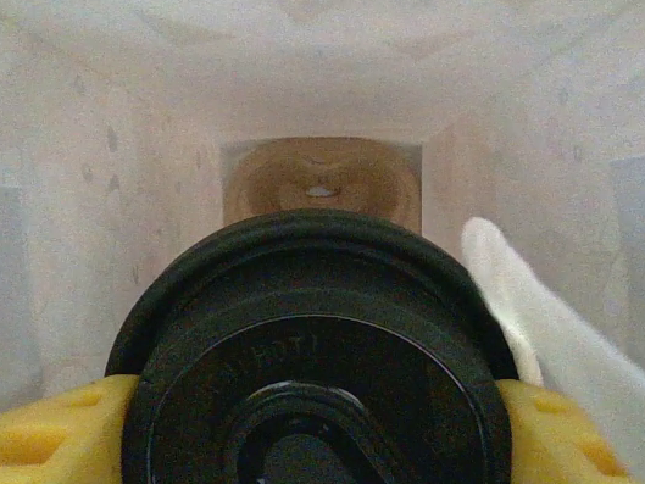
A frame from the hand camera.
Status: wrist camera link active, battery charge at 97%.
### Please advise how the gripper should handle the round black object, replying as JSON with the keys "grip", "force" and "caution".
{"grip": "hold it by opposite sides of the rim", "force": "gentle", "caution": "keep it level in case there is a filled container beneath it"}

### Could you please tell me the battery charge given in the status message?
97%

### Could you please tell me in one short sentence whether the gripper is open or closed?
The yellow gripper fingers are open, spread apart on either side of a round object.

### Depth estimate for the black lid seen at x=315, y=367, please. Measure in metres. Roughly is fine. Tell me briefly.
0.08 m.

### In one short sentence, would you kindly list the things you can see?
I can see a round black lid, yellow gripper fingers, a long white object at the right, and a pale box-like enclosure with a brown item at its far end.

